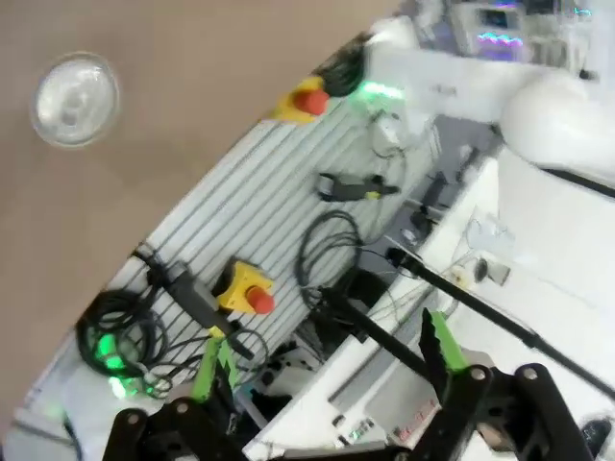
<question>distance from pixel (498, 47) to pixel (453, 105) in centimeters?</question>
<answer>about 217.3 cm</answer>
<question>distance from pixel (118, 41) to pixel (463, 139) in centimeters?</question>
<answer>about 282.6 cm</answer>
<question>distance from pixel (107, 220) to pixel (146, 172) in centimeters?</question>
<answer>about 6.3 cm</answer>
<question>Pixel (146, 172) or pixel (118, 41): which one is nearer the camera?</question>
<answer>pixel (118, 41)</answer>
